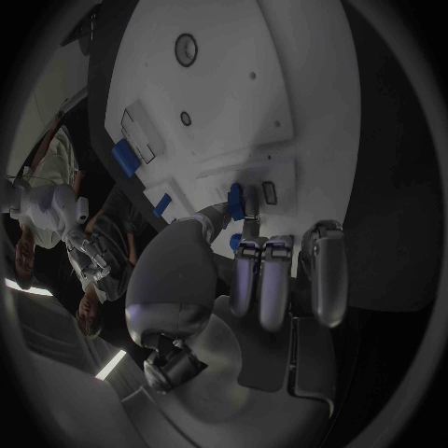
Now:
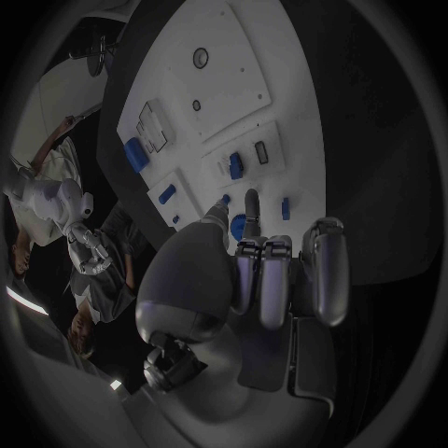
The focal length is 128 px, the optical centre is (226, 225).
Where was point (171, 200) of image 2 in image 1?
[168, 208]
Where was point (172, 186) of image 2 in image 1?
[167, 195]
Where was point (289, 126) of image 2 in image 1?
[312, 169]
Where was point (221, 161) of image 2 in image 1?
[220, 187]
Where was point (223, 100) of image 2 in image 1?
[222, 118]
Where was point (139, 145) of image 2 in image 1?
[128, 146]
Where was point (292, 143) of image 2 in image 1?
[311, 189]
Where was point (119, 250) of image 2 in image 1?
[121, 230]
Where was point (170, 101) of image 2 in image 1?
[154, 105]
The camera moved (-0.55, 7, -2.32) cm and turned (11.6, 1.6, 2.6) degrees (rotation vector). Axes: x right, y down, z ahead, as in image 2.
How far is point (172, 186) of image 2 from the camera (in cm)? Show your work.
In image 1: (167, 195)
Lens distortion: too large to triangulate
Depth ≈ 24.1 cm
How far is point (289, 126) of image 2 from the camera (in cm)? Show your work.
In image 1: (312, 169)
Lens distortion: too large to triangulate
Depth ≈ 12.0 cm
